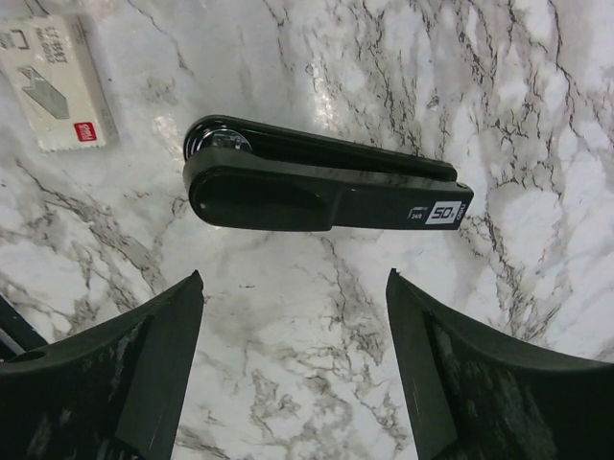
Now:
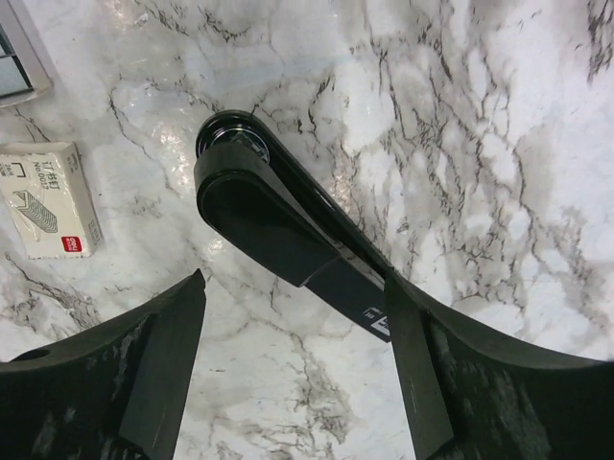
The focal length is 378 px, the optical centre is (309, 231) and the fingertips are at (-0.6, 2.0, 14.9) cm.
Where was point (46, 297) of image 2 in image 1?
[63, 210]
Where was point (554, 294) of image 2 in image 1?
[593, 176]
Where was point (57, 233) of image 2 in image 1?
[68, 119]
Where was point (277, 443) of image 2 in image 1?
[313, 368]
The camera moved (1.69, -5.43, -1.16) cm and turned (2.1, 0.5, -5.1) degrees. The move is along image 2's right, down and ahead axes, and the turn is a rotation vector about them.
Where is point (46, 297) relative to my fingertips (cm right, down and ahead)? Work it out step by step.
Match in image 1: (63, 210)
Lens distortion: small
Without the rotation = (63, 210) rotated by (-2.1, -0.5, 5.1) degrees = (61, 202)
Shift in y = 202 - 297 = -95 px
Pixels from centre = 202 - 231 = -29 px
Depth = (focal length * move down - pixels from centre * move ahead) / shift = (378 * (-5.43) - (-29) * (-1.16)) / (-95) = (-2052.54 - 33.64) / (-95) = -2086.18 / (-95) = 22.0 cm
Right of the camera: about -15.6 cm
Down from the camera: about 3.9 cm
Offset = (right, down, depth) - fingertips = (-15.6, 3.9, 22.0) - (-0.6, 2.0, 14.9) = (-15.0, 1.9, 7.1) cm
Between the fingers? no
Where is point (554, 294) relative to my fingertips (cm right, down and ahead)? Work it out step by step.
Match in image 1: (593, 176)
Lens distortion: small
Without the rotation = (593, 176) rotated by (-2.1, -0.5, 5.1) degrees = (590, 215)
Shift in y = 215 - 294 = -79 px
Pixels from centre = 215 - 231 = -16 px
Depth = (focal length * move down - pixels from centre * move ahead) / shift = (378 * (-5.43) - (-16) * (-1.16)) / (-79) = (-2052.54 - 18.56) / (-79) = -2071.1 / (-79) = 26.2 cm
Right of the camera: about 17.2 cm
Down from the camera: about 4.4 cm
Offset = (right, down, depth) - fingertips = (17.2, 4.4, 26.2) - (-0.6, 2.0, 14.9) = (17.8, 2.4, 11.3) cm
Between the fingers? no
